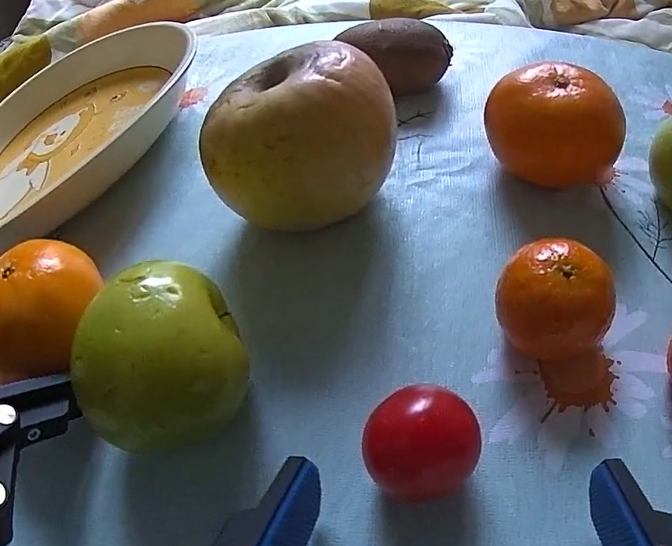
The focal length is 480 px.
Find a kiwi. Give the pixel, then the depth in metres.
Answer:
(400, 50), 0.216 metres

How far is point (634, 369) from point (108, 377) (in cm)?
15.6

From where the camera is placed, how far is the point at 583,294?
0.118 meters

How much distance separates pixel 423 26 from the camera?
0.222m

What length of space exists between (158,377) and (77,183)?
131 mm

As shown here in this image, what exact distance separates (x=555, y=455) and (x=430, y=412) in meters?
0.047

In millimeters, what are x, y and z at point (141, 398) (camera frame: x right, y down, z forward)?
(-49, 28, 107)

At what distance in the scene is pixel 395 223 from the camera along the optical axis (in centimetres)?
18.3

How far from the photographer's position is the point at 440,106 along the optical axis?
0.750 feet

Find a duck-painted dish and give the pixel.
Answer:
[62, 143]

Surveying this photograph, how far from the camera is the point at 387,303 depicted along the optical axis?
161 mm

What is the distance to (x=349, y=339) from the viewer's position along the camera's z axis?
15.5 cm

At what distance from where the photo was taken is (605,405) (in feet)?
0.412

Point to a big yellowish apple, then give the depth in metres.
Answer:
[299, 135], 0.140 metres

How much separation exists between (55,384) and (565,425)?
0.160m

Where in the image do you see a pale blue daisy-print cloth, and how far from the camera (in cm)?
[419, 283], 16.4 cm

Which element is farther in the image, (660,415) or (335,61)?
(335,61)

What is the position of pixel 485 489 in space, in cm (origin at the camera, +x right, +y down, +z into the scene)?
(4.0, 6.0, 11.8)

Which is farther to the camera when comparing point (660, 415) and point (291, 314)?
point (291, 314)

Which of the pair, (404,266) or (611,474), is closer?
(611,474)

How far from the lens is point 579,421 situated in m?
0.124
